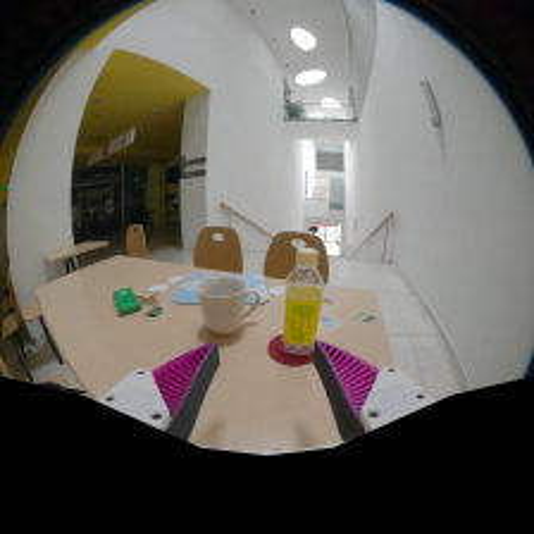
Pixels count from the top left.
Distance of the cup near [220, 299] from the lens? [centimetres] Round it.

It's about 34 cm away.

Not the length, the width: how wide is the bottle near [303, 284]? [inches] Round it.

Around 2 in across.

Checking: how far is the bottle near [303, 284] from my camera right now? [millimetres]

It's about 289 mm away.

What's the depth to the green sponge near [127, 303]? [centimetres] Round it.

Looks like 43 cm.

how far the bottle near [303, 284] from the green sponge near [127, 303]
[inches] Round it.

Just about 17 in.

